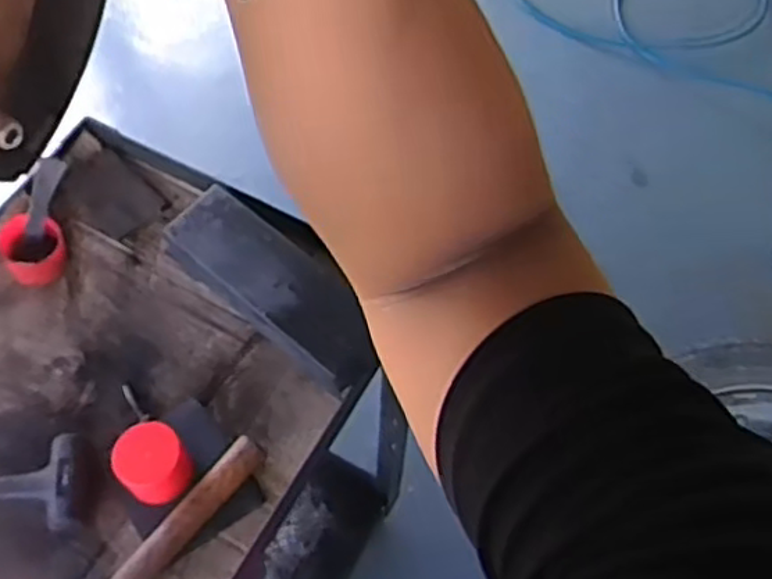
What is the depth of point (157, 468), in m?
0.793
